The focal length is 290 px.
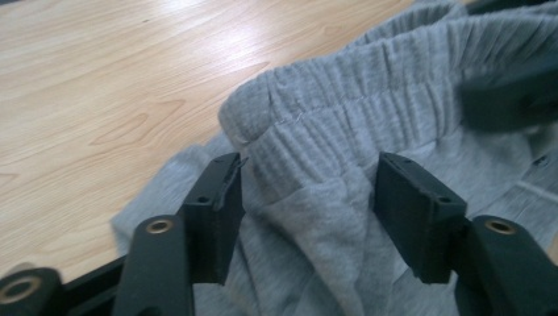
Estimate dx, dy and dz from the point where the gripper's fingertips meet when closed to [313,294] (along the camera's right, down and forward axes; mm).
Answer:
(4, 49, 3)

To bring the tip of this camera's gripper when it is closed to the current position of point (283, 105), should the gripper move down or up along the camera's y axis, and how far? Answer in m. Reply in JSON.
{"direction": "up", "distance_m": 0.024}

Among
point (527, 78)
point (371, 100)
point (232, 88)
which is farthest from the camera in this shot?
point (232, 88)

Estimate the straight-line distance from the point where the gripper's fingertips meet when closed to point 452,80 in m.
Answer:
0.077

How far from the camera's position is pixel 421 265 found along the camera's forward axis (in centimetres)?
7.2

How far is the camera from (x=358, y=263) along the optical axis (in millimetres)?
92

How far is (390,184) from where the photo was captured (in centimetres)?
8.9

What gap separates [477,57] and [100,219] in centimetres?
18.6

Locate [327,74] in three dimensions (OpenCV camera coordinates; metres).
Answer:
(0.019, -0.033, 0.113)

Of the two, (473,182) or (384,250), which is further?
(473,182)

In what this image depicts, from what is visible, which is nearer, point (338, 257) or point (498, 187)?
point (338, 257)

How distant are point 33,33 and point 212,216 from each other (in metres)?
0.259

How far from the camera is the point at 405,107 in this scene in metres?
0.117

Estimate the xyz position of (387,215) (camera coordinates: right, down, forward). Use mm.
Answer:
(35, 18, 91)

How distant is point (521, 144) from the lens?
13.2 centimetres

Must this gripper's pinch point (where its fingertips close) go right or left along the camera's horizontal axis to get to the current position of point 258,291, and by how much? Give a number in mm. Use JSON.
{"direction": "left", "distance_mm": 18}

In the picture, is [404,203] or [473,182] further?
[473,182]

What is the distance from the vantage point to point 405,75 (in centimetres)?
12.1

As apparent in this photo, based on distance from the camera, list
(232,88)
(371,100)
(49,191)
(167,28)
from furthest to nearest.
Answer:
(167,28) → (232,88) → (49,191) → (371,100)

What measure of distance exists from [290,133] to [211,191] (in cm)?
3.3

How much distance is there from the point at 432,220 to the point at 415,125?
0.159 ft

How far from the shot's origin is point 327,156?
0.313 feet

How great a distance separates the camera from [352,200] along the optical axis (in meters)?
0.095

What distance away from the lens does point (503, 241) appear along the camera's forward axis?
58 mm

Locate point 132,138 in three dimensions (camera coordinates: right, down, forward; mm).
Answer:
(-88, -11, 171)

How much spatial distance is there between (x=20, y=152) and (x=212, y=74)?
124mm
